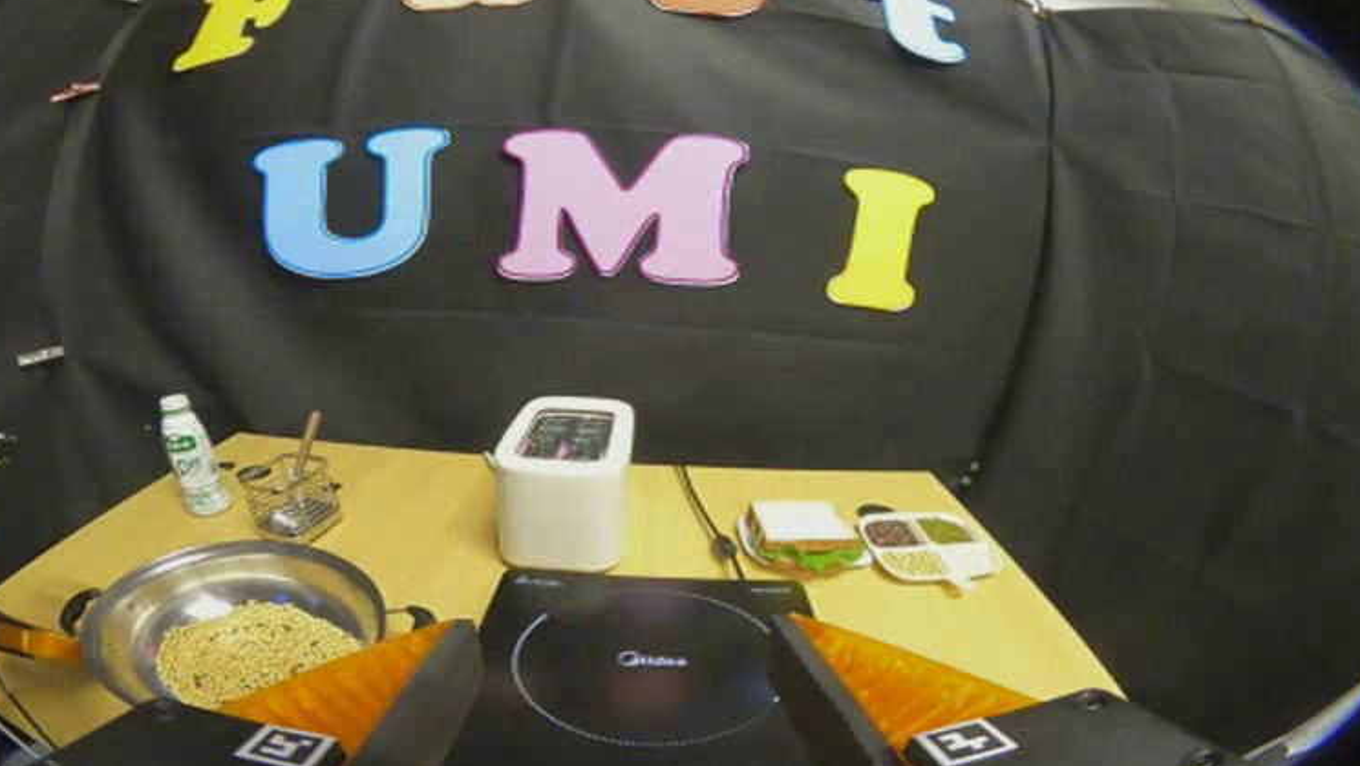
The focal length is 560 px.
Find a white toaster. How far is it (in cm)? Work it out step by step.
Location: (558, 461)
Edges: (496, 477), (625, 487)
Size in pixels = sqrt((625 - 496)^2 + (487 - 477)^2) = 129 px
Physical size ≈ 11.9 cm
Depth = focal length * physical size / size in pixels = 560 * 11.9 / 129 = 51.7 cm
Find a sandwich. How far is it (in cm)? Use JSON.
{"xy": [803, 538], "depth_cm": 53.7}
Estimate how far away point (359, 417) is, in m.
0.928
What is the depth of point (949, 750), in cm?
6.1
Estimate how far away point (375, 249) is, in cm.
80.0
